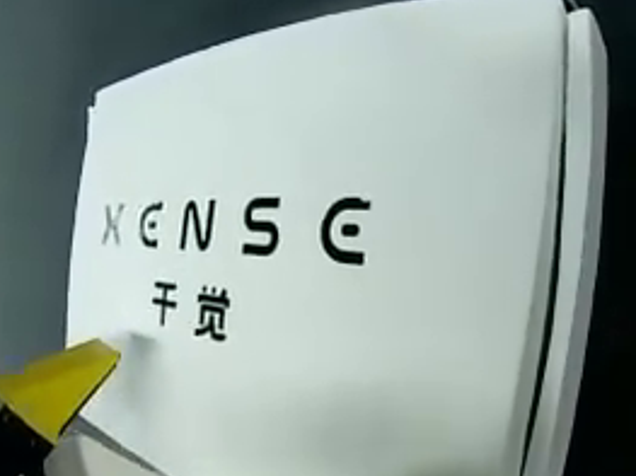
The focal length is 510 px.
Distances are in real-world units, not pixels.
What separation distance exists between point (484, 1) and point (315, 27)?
0.141 ft

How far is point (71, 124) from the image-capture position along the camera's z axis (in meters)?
0.321

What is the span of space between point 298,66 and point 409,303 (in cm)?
6.6

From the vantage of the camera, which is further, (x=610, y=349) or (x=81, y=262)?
(x=81, y=262)

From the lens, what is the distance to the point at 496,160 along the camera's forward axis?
0.092 m

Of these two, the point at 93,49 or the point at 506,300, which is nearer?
the point at 506,300

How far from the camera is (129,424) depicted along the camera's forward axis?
0.161 meters

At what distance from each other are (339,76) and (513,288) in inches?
2.48

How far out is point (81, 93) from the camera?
12.24 inches

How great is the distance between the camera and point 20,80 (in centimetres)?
40.6

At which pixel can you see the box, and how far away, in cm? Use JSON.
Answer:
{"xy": [327, 264], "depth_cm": 11.3}

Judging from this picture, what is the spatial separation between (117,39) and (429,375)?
27.8 cm

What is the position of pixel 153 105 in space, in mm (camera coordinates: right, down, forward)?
(-56, -47, 166)

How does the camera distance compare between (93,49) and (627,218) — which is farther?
(93,49)

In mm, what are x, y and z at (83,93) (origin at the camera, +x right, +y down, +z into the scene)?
(-157, -102, 309)

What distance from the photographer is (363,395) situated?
4.08 inches

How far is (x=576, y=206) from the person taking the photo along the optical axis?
8.7 centimetres

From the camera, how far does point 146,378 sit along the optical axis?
0.503 ft
